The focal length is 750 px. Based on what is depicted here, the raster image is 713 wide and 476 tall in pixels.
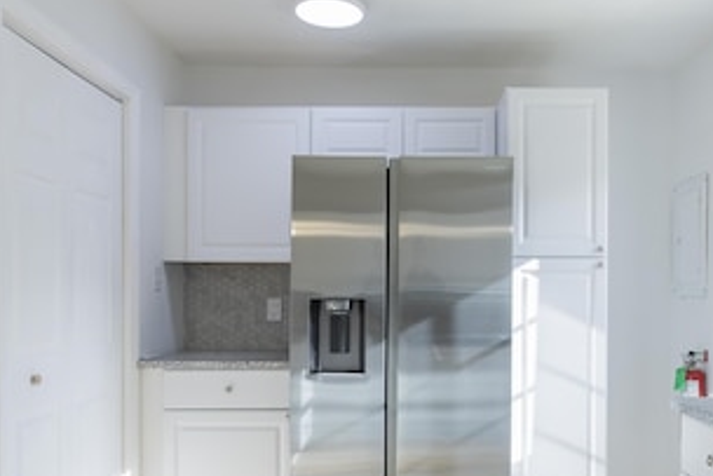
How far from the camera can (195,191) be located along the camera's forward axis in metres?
3.80

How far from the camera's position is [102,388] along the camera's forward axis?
10.3ft

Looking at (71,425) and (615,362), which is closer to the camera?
(71,425)

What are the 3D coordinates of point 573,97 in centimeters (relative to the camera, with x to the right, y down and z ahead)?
(97, -62, 336)

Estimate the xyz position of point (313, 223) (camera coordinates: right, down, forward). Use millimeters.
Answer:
(-175, -51, 3189)

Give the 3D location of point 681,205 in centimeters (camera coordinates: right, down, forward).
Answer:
(166, -16, 376)

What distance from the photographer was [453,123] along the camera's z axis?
12.3 feet

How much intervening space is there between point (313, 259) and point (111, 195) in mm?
907

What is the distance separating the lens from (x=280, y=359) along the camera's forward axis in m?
3.47

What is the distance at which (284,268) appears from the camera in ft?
13.1

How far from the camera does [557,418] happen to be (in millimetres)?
3295

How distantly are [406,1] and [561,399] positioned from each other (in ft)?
6.02

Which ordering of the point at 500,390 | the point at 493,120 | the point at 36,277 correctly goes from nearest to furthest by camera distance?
the point at 36,277, the point at 500,390, the point at 493,120

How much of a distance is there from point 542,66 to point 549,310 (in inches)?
53.5

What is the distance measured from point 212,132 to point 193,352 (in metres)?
1.11

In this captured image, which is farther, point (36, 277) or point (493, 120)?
point (493, 120)

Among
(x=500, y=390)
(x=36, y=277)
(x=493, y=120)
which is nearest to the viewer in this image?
(x=36, y=277)

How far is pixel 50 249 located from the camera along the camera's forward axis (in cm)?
274

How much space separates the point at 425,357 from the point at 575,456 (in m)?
0.86

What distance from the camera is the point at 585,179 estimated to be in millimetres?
3346

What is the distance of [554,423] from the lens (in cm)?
329

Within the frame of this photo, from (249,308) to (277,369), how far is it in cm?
74
